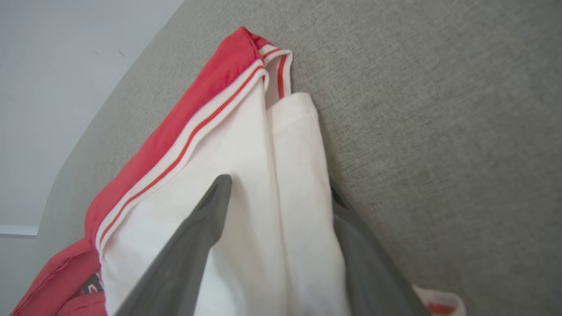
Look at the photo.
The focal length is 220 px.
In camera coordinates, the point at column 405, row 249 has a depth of 0.08m.
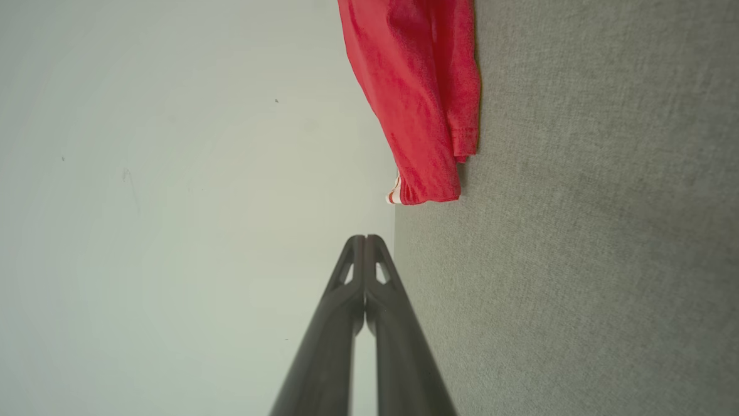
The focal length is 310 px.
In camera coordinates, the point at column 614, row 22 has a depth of 0.10m.
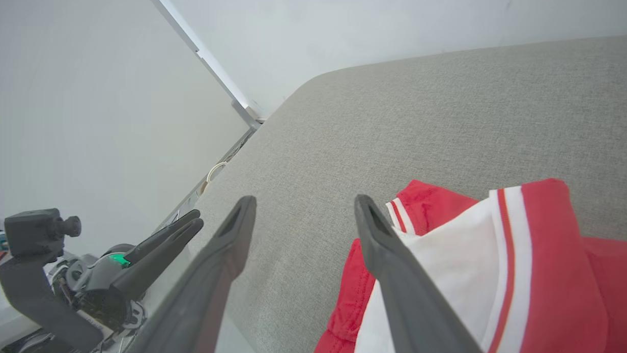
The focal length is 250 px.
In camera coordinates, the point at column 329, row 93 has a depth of 0.51m.
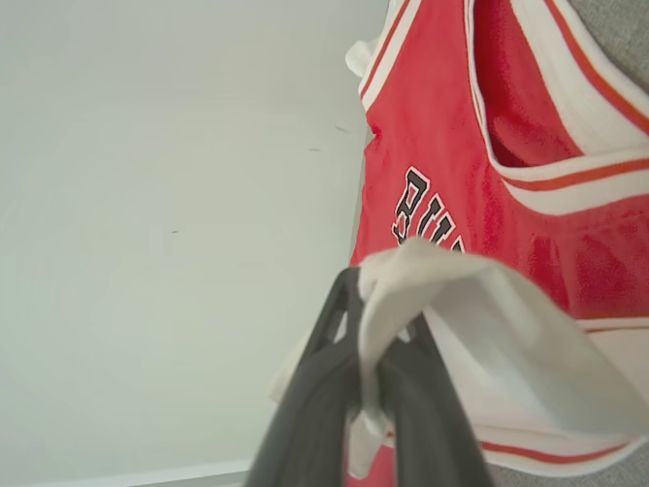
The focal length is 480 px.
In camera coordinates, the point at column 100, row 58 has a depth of 0.55m.
